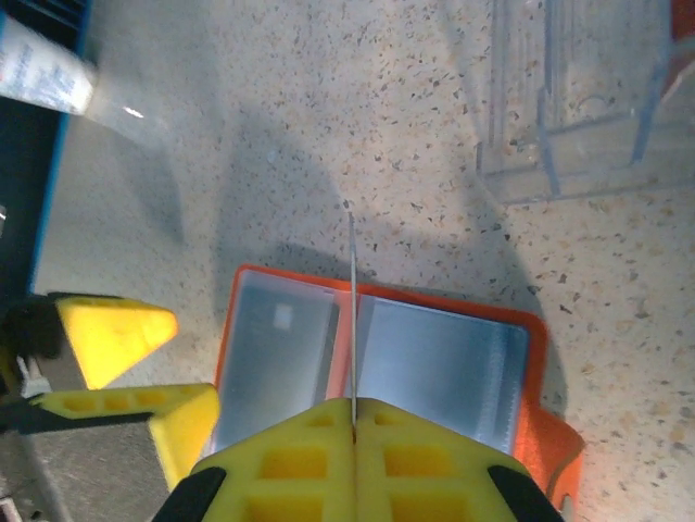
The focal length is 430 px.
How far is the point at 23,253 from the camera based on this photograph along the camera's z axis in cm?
59.7

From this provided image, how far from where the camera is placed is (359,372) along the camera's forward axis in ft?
0.572

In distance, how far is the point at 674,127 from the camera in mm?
125

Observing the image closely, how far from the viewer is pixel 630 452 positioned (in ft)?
0.400

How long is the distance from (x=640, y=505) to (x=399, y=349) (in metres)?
0.086

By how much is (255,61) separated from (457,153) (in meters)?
0.175

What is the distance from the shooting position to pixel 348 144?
213 mm

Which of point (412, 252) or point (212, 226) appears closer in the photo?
point (412, 252)

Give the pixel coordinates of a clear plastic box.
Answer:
(576, 98)

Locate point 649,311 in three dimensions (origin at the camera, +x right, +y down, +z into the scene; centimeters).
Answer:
(8.8, 1.4, 12.3)

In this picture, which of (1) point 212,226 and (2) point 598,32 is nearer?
(2) point 598,32

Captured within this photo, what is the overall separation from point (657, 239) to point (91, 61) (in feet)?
2.033

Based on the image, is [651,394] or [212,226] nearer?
[651,394]

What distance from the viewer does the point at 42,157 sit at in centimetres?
60.1

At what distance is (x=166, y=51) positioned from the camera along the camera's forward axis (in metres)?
0.376

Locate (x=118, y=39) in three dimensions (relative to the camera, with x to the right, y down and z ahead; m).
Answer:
(-0.255, -0.249, 0.465)

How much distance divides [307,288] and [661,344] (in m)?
0.128

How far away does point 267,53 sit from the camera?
0.890 ft

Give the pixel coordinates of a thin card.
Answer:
(353,305)
